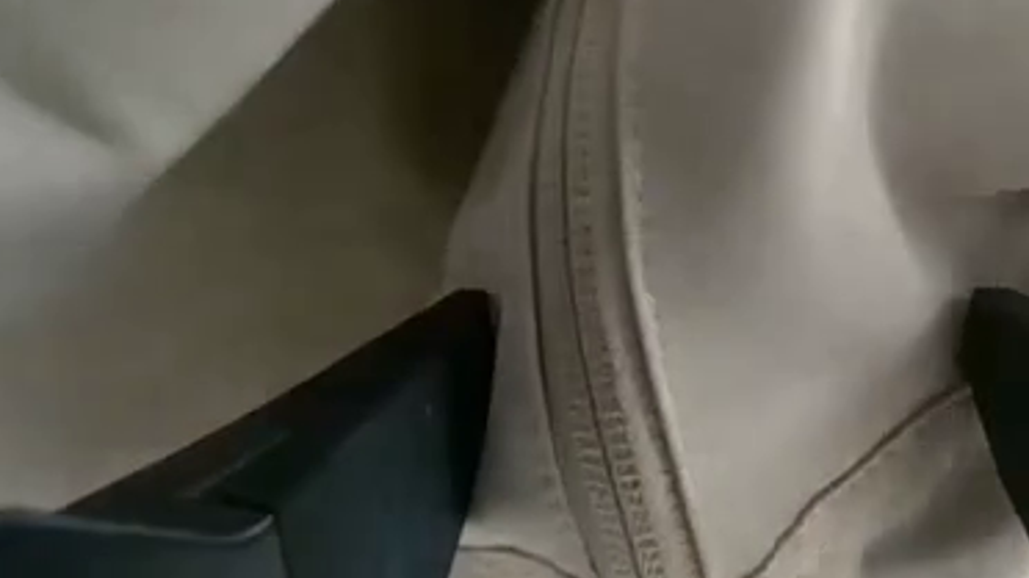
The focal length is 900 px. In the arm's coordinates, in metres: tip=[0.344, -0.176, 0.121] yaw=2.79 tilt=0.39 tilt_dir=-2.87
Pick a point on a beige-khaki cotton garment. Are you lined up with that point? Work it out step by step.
Beige-khaki cotton garment: pixel (670, 37)
Going straight down, the gripper lands at: (730, 327)
Offset right in the image ≈ -0.011 m
Offset up in the image ≈ 0.034 m
Image right, in the arm's axes = (cos(yaw), sin(yaw)) = (cos(2.79), sin(2.79)) = (-0.939, 0.344)
Image up, in the arm's axes = (-sin(yaw), cos(yaw)) = (-0.344, -0.939)
Move = offset right * image right + offset up * image up = -0.011 * (-0.939, 0.344) + 0.034 * (-0.344, -0.939) = (-0.001, -0.036) m
New position = tip + move = (0.344, -0.176) + (-0.001, -0.036) = (0.343, -0.212) m
Distance to move = sqrt((-0.001)^2 + (-0.036)^2) = 0.036 m
Lined up (within 0.02 m)? 0.036 >= 0.02, so no
